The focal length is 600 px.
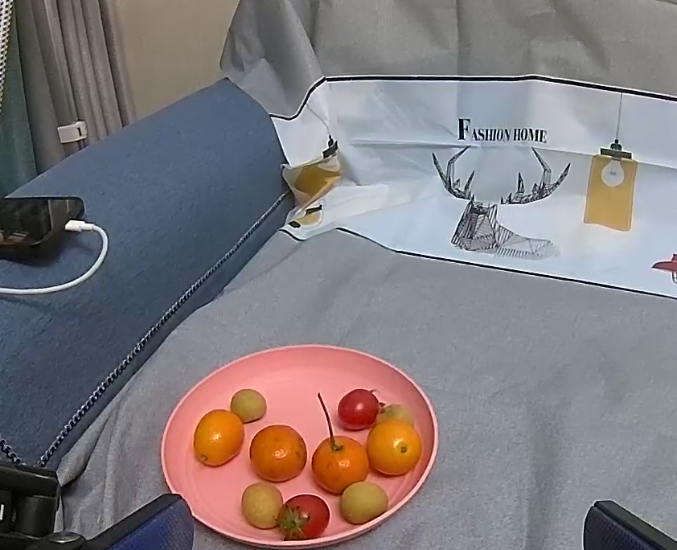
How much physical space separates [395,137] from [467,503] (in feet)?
1.786

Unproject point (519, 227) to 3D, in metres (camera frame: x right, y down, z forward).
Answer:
(0.217, -0.061, 0.706)

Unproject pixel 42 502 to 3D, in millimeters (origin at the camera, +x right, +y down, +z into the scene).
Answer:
(-70, 50, 121)

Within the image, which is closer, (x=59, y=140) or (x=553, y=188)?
(x=553, y=188)

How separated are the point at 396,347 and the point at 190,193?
255 millimetres

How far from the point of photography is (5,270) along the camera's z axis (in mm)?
405

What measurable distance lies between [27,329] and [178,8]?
86.4cm

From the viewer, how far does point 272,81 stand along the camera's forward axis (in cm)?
79.5

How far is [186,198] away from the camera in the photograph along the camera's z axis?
581 millimetres

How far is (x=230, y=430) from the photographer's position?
0.419m

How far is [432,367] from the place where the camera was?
0.514m

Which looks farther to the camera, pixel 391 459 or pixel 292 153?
pixel 292 153

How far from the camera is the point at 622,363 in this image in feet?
1.608

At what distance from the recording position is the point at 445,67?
0.750 metres

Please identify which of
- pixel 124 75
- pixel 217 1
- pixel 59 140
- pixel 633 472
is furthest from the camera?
pixel 124 75

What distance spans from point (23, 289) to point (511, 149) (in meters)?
0.592

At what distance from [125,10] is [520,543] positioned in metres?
1.172

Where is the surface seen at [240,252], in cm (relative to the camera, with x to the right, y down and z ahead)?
(-11.1, -2.7, 67.9)

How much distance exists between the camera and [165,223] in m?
0.548

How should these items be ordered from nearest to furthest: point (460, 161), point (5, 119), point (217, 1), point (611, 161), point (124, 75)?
point (611, 161) → point (460, 161) → point (5, 119) → point (217, 1) → point (124, 75)

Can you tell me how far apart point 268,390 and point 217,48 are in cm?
80.2

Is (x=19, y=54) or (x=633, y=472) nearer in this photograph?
(x=633, y=472)

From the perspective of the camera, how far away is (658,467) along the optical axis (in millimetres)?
380
